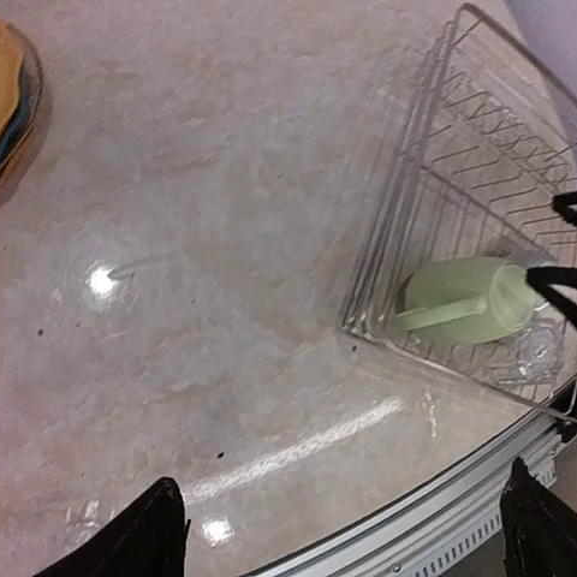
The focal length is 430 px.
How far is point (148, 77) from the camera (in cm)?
34.4
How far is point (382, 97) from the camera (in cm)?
45.5
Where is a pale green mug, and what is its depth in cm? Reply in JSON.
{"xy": [470, 299], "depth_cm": 32.6}
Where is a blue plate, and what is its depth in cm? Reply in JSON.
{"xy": [18, 120], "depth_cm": 24.9}
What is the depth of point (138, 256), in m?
0.33
